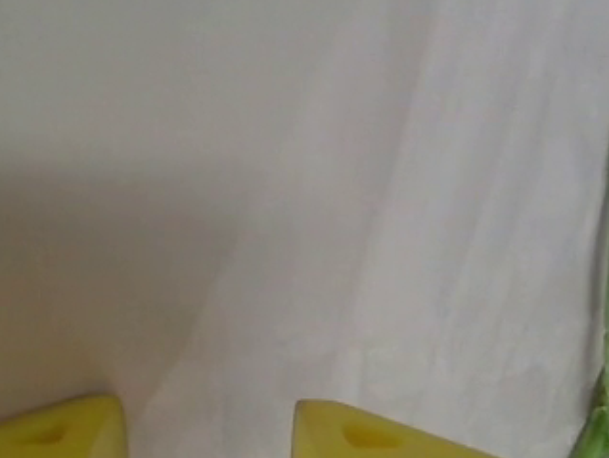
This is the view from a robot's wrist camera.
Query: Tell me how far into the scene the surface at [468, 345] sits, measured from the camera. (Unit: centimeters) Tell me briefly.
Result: In this image, the depth of the surface at [468, 345] is roughly 14.1 cm.
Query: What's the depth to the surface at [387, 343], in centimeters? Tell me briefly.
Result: The z-distance from the camera to the surface at [387, 343] is 12.2 cm.
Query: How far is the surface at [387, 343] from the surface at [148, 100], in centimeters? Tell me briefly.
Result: The surface at [387, 343] and the surface at [148, 100] are 6.4 cm apart.
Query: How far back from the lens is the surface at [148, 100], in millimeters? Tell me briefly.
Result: In camera coordinates, the surface at [148, 100] has a depth of 74 mm.
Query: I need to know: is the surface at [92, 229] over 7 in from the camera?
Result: no
